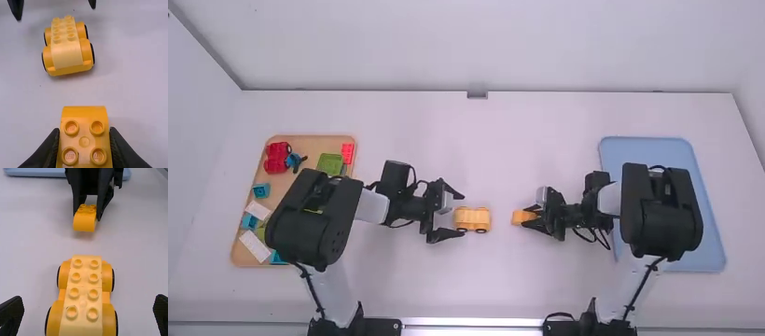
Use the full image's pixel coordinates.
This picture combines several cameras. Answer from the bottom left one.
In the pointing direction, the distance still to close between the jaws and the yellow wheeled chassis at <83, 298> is 1.6 cm.
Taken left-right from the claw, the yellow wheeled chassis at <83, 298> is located 0.4 cm to the left.
